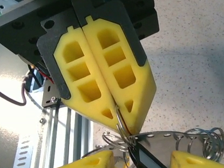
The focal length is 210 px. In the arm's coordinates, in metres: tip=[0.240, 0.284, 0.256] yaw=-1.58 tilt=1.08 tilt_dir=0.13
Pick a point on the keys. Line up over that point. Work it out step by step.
Keys: pixel (148, 165)
Going straight down, the gripper lands at: (148, 167)
Gap right in the picture ≈ 0.000 m
Gap up in the picture ≈ 0.001 m
Picture right, in the arm's axes = (cos(yaw), sin(yaw)) = (cos(-1.58), sin(-1.58)) = (-0.009, -1.000)
Picture up, in the arm's axes = (-sin(yaw), cos(yaw)) = (1.000, -0.009)
Move = gap right × picture right + gap up × picture up = 0.000 × (-0.009, -1.000) + 0.001 × (1.000, -0.009) = (0.001, 0.000) m
Goal = tip + move = (0.240, 0.284) + (0.001, 0.000) = (0.241, 0.284) m
Distance to move = √(0.001² + 0.000²) = 0.001 m
Lined up before moving (within 0.02 m)? 0.001 < 0.02, so yes
